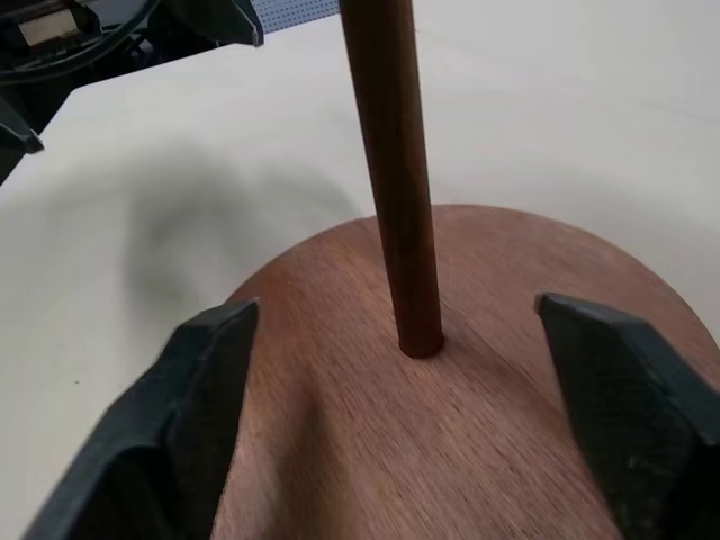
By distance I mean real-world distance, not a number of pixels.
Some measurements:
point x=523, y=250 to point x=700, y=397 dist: 8.9 cm
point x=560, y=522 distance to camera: 8.4 cm
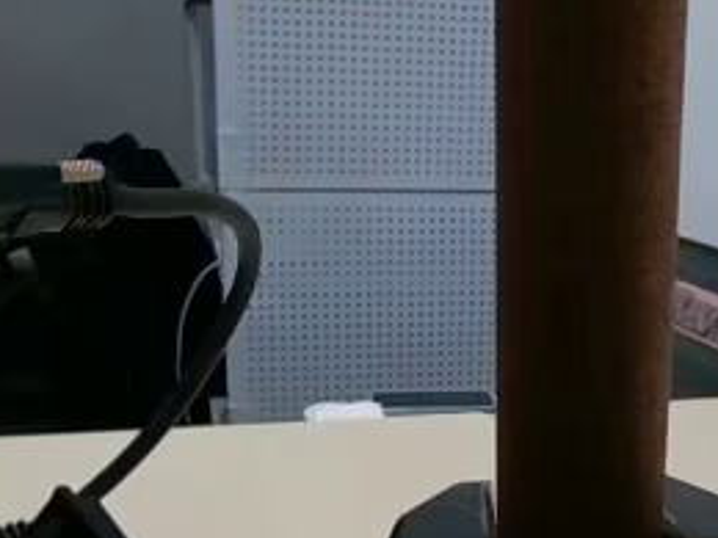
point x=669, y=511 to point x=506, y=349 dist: 1.8 cm
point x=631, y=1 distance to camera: 6.9 cm
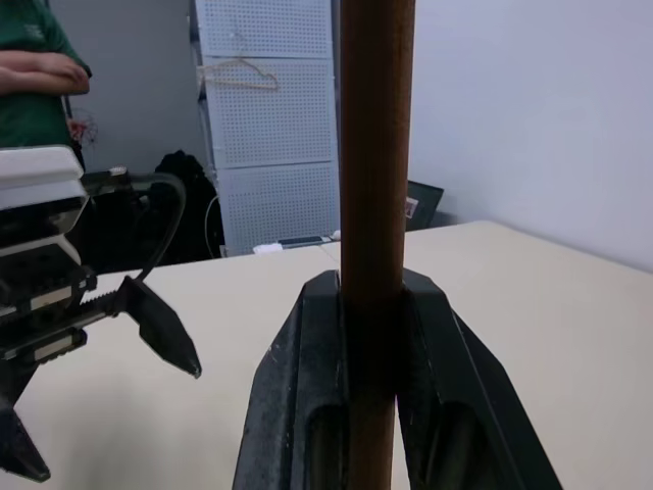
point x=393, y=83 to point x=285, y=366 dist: 5.1 cm
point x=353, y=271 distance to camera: 7.6 cm
